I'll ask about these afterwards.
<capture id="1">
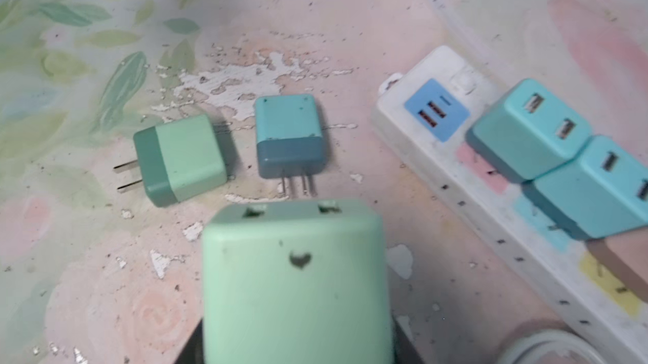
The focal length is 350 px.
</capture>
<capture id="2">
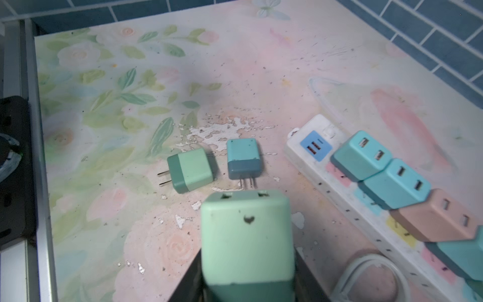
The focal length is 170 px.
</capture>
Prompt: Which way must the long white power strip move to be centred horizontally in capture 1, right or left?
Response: left

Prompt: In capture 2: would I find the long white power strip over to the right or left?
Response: right

